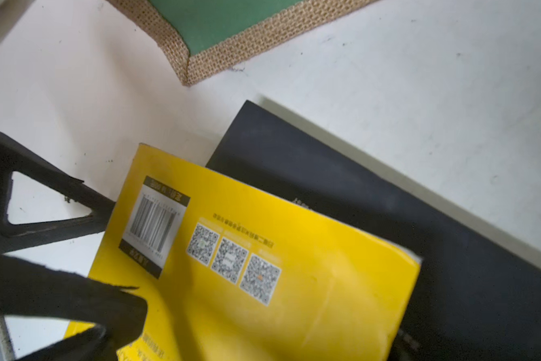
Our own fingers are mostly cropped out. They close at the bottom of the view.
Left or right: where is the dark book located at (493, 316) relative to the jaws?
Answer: right
